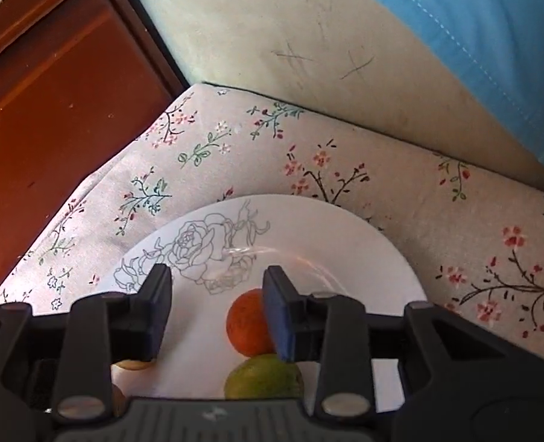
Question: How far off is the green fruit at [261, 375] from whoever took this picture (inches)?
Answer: 6.8 inches.

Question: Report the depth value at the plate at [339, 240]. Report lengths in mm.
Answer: 217 millimeters.

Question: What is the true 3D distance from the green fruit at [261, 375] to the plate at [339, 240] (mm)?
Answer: 78 millimeters.

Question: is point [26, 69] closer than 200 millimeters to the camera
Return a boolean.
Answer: False

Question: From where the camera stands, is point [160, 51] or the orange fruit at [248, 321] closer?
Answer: The orange fruit at [248, 321].

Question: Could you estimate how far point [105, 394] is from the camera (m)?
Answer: 0.061 meters.

